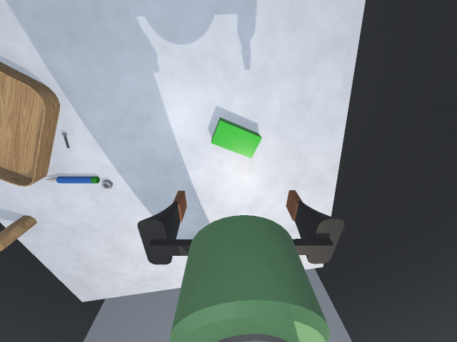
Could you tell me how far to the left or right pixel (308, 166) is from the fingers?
My estimate is 15.8 cm to the right.
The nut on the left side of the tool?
Yes
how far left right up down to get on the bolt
That's 28.9 cm to the left and 1.4 cm up.
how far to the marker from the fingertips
That's about 33.8 cm.
